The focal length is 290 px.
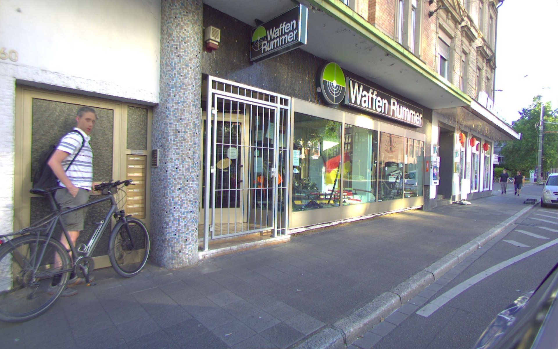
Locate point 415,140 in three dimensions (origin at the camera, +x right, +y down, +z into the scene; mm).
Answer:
(5216, -1102, 10730)

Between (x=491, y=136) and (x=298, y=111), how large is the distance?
18.1m

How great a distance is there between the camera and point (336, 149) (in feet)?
26.8

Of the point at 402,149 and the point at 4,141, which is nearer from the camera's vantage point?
the point at 4,141

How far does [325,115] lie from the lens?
628 cm

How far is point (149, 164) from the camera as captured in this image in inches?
169

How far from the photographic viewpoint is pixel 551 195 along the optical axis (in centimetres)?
1325

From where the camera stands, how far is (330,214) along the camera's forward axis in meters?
6.49

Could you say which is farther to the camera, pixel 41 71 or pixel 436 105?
pixel 436 105

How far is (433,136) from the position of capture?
36.5 ft

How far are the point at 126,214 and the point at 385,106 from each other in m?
6.73

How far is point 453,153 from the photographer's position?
42.9 feet

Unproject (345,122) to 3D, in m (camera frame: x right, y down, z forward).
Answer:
(1.65, -1.12, 6.80)

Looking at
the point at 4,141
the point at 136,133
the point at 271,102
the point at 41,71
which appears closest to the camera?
the point at 4,141

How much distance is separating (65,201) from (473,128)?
695 inches

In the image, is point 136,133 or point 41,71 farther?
point 136,133

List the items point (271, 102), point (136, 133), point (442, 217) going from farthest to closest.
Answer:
point (442, 217)
point (271, 102)
point (136, 133)

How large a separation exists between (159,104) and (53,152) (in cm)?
149

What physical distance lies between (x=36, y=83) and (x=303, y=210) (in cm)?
447

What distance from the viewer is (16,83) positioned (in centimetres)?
324

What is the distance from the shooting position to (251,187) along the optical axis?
598 cm

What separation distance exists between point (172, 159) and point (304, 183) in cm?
435

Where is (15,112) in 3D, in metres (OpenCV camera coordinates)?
(-2.82, -0.61, 3.13)
